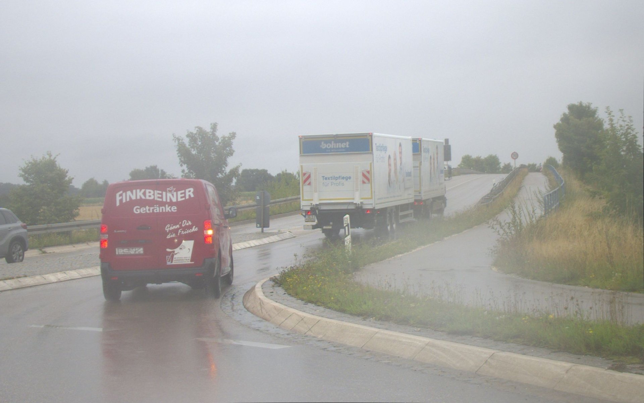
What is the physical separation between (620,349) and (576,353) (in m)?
0.45

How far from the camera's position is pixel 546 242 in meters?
22.5

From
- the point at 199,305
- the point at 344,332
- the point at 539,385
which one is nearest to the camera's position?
the point at 539,385

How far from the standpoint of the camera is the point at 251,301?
1749 centimetres

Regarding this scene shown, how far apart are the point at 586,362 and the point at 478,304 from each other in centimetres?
245

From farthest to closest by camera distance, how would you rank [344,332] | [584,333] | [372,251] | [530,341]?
[372,251], [344,332], [530,341], [584,333]

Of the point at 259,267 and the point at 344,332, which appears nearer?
the point at 344,332

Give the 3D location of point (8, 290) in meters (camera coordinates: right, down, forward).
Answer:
(-5.81, 1.73, 21.45)

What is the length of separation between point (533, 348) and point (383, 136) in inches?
1107

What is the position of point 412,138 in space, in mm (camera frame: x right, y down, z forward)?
(3458, -2194, 42856)

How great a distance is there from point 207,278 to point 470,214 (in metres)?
26.7

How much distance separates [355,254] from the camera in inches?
829

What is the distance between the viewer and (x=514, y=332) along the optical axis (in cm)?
1042

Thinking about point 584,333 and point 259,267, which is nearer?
point 584,333

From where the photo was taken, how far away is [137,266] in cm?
1742

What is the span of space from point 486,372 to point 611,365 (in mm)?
1108

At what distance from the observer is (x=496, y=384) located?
914 centimetres

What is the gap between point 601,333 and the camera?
30.5ft

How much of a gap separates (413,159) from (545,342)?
33.4m

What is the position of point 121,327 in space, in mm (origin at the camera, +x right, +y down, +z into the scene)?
(-2991, 1949, 17350)

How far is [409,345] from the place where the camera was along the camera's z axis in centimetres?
1082

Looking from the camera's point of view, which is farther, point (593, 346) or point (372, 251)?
point (372, 251)

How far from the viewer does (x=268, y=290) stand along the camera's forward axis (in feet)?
58.3
